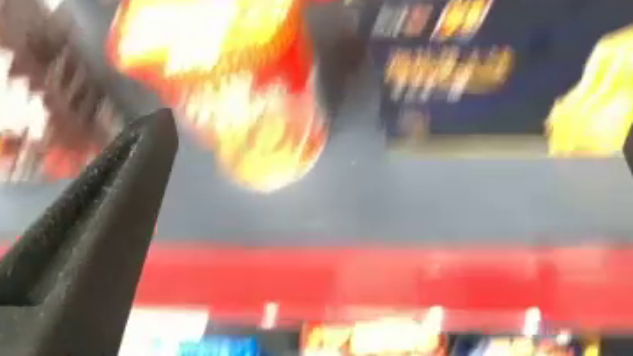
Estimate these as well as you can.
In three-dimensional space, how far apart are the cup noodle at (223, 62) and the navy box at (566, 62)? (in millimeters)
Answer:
149
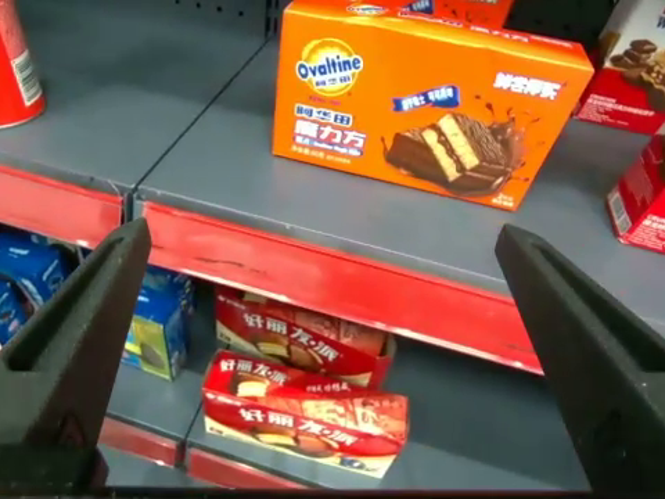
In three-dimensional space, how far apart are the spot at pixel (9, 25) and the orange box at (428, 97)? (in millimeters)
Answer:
277
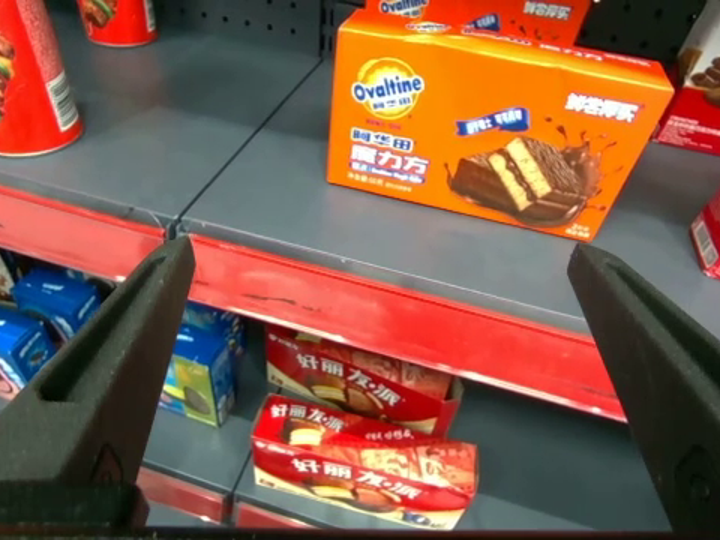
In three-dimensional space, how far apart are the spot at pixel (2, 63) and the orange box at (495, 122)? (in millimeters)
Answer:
291
